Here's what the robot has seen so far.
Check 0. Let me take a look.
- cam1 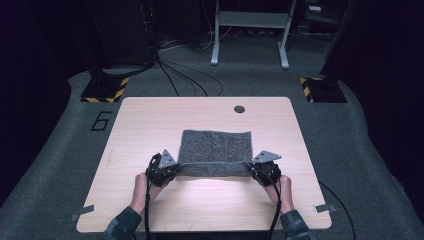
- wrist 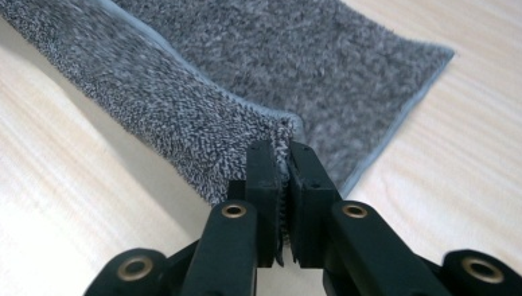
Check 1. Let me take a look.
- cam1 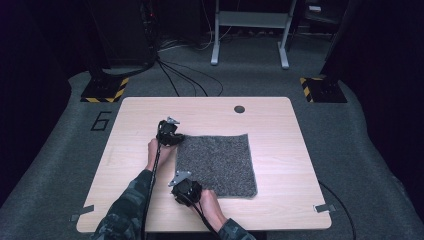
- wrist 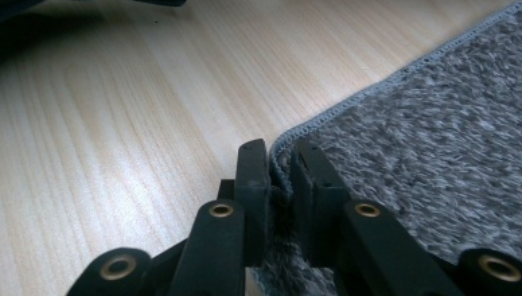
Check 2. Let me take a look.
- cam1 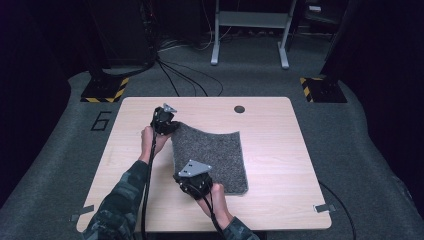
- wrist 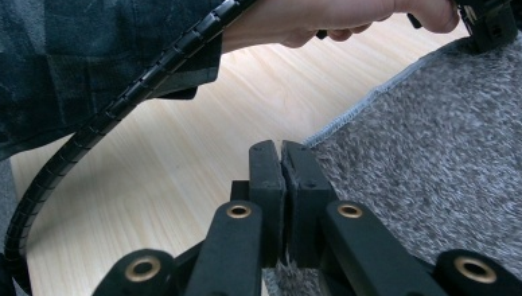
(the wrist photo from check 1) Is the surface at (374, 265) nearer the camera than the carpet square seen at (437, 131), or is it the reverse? The surface at (374, 265)
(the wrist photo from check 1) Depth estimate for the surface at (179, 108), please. 12.5 cm
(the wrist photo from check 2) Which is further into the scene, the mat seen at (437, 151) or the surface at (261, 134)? The surface at (261, 134)
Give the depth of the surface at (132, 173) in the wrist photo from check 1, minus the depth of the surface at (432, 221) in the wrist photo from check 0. -5.1 cm
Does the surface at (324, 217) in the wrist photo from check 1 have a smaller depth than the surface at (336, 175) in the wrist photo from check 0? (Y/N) Y
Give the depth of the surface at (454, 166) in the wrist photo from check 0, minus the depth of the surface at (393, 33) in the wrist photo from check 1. 3.5 cm
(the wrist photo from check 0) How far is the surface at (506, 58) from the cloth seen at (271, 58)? 20.0 cm
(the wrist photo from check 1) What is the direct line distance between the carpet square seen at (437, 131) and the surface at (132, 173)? 12.9 cm
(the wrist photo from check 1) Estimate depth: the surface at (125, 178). 11.2 cm
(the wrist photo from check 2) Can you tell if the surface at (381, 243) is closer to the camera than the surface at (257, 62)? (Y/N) Y
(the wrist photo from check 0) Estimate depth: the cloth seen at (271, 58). 20.5 cm
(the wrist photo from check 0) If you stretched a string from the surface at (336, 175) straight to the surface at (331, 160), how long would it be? 1.0 cm
